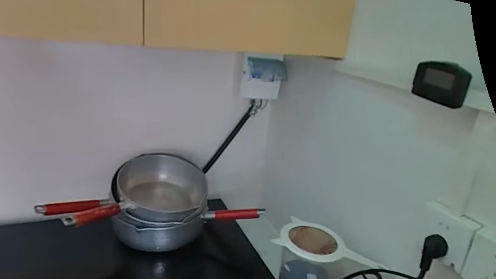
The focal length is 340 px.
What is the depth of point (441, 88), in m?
0.538
